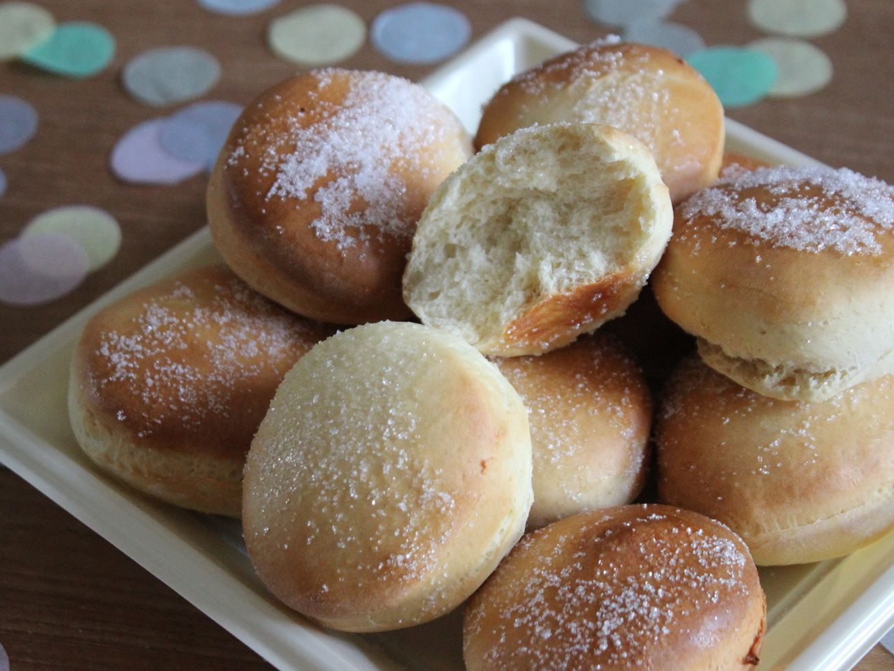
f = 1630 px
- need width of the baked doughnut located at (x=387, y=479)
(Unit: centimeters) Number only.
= 5.6
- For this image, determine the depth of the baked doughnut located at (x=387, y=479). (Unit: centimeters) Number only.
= 28.6
